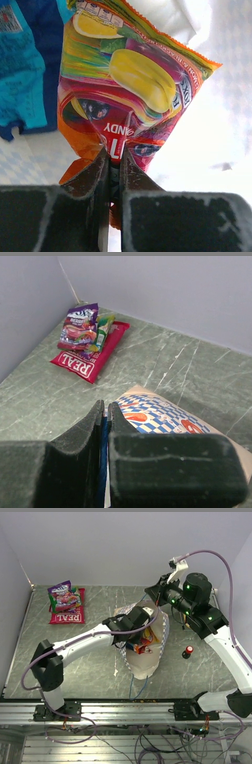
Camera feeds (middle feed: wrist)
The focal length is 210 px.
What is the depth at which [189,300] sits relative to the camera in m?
0.578

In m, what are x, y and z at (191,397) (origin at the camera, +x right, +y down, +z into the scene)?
(0.177, 0.042, 0.569)

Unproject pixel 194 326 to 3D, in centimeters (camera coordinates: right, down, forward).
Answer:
(21.2, -17.2, 64.7)

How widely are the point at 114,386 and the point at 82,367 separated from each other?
0.117 metres

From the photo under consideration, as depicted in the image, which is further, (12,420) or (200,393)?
(12,420)

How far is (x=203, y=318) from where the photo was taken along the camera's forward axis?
603 millimetres

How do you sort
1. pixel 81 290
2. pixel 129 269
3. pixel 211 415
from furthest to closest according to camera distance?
pixel 81 290 > pixel 129 269 > pixel 211 415

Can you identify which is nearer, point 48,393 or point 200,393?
point 200,393

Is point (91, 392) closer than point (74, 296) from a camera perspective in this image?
Yes

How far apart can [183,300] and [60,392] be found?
0.466m

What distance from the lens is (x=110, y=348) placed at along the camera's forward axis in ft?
2.186

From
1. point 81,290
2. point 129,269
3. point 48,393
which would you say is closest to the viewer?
point 129,269

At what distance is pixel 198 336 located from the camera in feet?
2.178

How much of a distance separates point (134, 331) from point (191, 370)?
25.2cm

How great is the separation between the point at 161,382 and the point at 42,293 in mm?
562

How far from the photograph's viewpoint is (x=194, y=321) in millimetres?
631

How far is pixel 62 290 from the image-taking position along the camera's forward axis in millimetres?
831

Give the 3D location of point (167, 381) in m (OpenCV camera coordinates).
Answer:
(0.121, -0.001, 0.608)

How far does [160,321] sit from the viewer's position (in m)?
0.718

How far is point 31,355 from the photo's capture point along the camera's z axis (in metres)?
0.776

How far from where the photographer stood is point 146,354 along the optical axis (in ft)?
2.205

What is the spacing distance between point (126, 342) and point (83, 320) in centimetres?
16.6

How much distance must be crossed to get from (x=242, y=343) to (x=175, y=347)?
7.28 inches
